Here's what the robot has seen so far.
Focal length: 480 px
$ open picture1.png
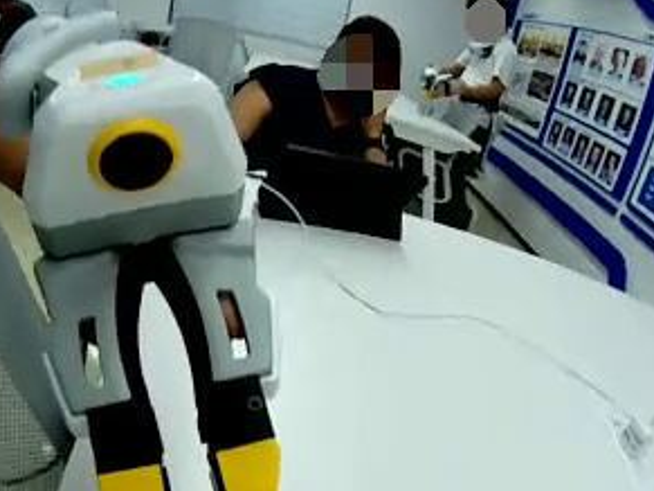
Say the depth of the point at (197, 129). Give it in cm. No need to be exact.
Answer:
Roughly 14 cm from the viewpoint.
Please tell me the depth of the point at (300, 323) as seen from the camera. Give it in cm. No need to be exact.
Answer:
Around 48 cm.
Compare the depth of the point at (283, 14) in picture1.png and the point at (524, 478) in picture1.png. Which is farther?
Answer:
The point at (283, 14) in picture1.png, by depth.
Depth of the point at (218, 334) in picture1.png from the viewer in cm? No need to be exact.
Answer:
The point at (218, 334) in picture1.png sits about 16 cm away.
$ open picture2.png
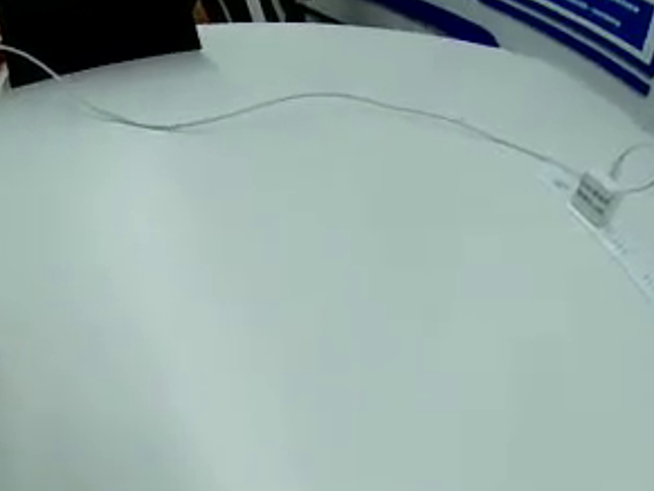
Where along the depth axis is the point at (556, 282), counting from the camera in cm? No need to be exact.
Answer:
Roughly 29 cm from the viewpoint.
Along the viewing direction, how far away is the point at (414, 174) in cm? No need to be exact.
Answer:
The depth is 36 cm.
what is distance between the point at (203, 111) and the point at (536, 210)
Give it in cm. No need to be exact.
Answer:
29 cm
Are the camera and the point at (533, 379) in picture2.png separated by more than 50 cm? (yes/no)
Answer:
no
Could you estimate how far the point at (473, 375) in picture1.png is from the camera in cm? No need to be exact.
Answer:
It's 49 cm away.
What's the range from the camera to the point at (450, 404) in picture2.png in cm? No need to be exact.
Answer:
About 20 cm.
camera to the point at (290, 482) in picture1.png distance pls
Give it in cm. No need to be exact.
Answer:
Around 30 cm.
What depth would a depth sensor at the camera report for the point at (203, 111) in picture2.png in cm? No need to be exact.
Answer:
About 39 cm from the camera.
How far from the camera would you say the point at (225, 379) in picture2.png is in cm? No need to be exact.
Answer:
Somewhere near 19 cm.
